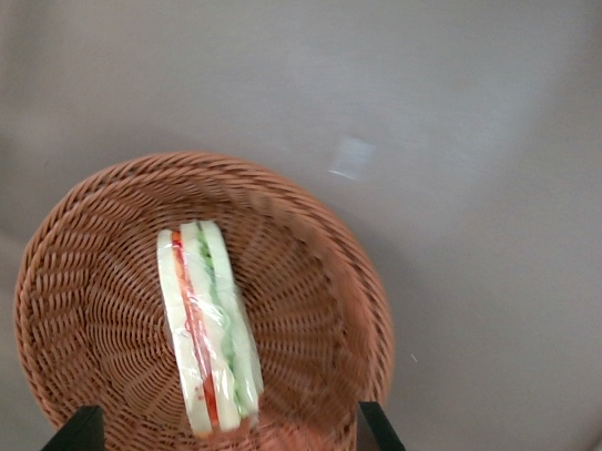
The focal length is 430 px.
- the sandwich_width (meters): 0.051
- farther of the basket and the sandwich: basket
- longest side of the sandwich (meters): 0.148
